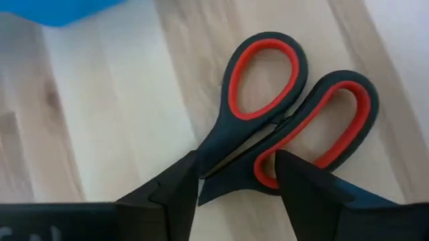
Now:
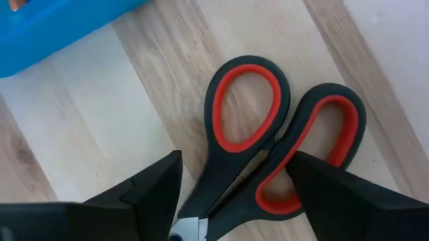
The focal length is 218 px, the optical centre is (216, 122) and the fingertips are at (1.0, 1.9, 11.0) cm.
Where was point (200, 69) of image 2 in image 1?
[221, 41]
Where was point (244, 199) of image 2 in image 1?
[244, 167]
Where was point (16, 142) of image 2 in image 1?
[48, 87]
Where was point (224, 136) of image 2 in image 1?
[236, 104]
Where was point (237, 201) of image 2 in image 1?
[237, 167]
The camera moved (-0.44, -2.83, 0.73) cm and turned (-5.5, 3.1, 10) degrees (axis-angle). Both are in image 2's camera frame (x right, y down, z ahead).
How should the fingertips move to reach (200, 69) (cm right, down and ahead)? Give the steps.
Same point in image 1: (221, 41)
Lens distortion: small
Without the rotation = (221, 41) rotated by (5.5, -3.1, -10) degrees = (193, 18)
Disparity in y = 18 - 69 = -51 px
Pixels from centre = 18 - 122 = -104 px
Depth = (focal length × move down - pixels from centre × move ahead) / disparity = (218 × (-2.83) - (-104) × 0.73) / (-51) = (-616.94 - (-75.92)) / (-51) = -541.02 / (-51) = 10.6 cm
Right of the camera = (x - centre x) × depth / focal length = (200 - 216) × 10.6 / 218 = -0.8 cm
Down from the camera = (y - centre y) × depth / focal length = (69 - 122) × 10.6 / 218 = -2.6 cm
From the fingertips = (right, down, depth) - fingertips = (-0.8, -2.6, 10.6) - (1.0, 1.9, 11.0) = (-1.8, -4.5, -0.4) cm
Between the fingers? no
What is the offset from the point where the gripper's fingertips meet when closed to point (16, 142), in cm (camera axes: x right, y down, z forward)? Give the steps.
Same point in image 1: (48, 87)
Lens distortion: small
Without the rotation = (48, 87) rotated by (5.5, -3.1, -10) degrees = (20, 96)
Disparity in y = 96 - 142 = -46 px
Pixels from centre = 96 - 122 = -26 px
Depth = (focal length × move down - pixels from centre × move ahead) / disparity = (218 × (-2.83) - (-26) × 0.73) / (-46) = (-616.94 - (-18.98)) / (-46) = -597.96 / (-46) = 13.0 cm
Right of the camera ≈ -12.1 cm
Down from the camera ≈ 1.2 cm
From the fingertips = (right, down, depth) - fingertips = (-12.1, 1.2, 13.0) - (1.0, 1.9, 11.0) = (-13.1, -0.7, 2.0) cm
Between the fingers? no
